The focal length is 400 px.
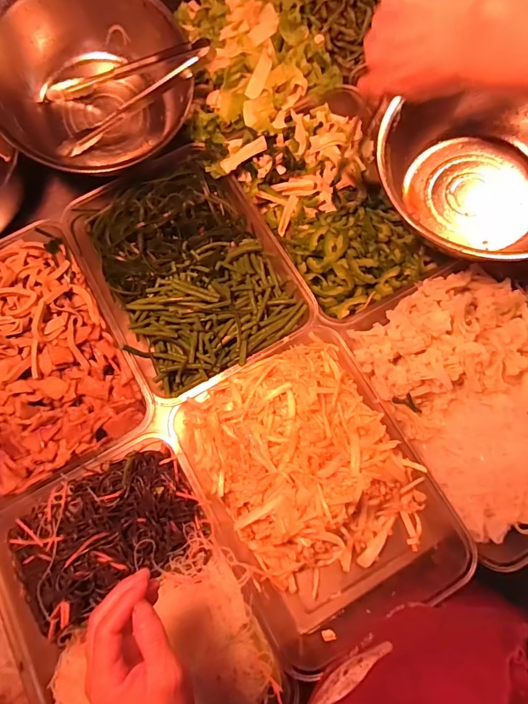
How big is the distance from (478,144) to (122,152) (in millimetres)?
547

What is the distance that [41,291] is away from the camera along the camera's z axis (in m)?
0.541

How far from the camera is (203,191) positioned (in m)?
0.604

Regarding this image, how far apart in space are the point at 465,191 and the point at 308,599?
595 mm

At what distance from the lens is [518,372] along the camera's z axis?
49.3 cm

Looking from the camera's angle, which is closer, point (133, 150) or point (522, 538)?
point (522, 538)

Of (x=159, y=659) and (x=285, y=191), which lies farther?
(x=285, y=191)

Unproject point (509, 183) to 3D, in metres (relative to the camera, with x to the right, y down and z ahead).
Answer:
(0.349, -0.240, 0.562)

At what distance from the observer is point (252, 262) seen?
0.574m

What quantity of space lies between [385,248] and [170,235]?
328 mm

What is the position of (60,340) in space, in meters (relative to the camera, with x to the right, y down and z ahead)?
(-0.277, -0.016, 0.538)

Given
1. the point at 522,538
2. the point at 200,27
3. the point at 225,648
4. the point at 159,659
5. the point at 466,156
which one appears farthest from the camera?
the point at 200,27

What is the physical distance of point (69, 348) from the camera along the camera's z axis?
0.538 meters

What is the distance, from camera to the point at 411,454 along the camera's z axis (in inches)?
19.38

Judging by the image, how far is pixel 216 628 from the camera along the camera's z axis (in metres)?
0.437

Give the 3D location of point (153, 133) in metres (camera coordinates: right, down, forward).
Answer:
(-0.180, -0.357, 0.644)

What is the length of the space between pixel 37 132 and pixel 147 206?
20.8 centimetres

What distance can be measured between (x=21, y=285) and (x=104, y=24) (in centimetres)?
42.6

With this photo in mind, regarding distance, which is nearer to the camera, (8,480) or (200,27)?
(8,480)

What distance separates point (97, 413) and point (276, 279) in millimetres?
313

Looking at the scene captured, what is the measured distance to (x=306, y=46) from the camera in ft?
2.024

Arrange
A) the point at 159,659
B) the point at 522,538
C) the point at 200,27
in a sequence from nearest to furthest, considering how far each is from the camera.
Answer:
the point at 159,659, the point at 522,538, the point at 200,27

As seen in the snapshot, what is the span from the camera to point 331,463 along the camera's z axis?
48.1 centimetres
